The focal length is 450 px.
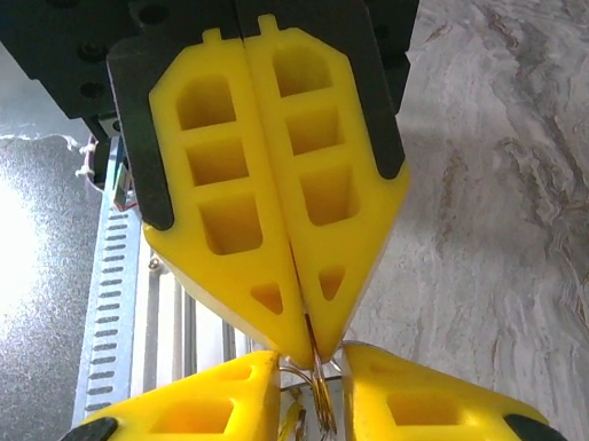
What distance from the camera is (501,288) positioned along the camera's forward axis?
0.361 m

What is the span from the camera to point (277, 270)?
0.082m

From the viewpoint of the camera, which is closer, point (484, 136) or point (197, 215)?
point (197, 215)

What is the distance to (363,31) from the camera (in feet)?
0.286

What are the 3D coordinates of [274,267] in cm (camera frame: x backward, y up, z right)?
(-8.2, -0.8, -0.4)

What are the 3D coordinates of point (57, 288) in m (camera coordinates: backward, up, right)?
(-0.383, -0.057, -0.199)

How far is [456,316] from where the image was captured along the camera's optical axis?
1.150ft

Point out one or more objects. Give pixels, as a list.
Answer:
- keyring [322, 401]

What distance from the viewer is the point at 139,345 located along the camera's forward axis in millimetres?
352

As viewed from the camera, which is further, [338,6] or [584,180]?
[584,180]

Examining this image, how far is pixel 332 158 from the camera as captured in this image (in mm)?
84

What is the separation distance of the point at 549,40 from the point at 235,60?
22.74 inches

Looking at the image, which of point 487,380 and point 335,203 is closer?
point 335,203

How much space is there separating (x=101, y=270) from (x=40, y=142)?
7.04 inches

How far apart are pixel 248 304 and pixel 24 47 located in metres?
0.077

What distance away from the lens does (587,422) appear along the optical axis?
306mm

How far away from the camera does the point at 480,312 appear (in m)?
0.352

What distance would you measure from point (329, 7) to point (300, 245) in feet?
0.157
